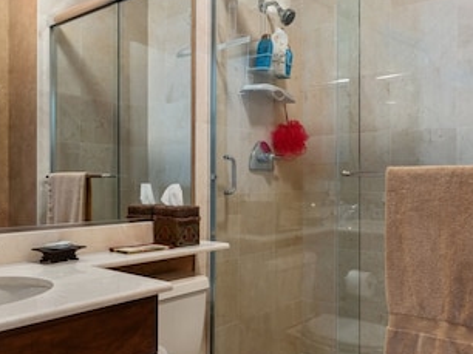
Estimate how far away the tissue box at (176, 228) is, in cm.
172.8
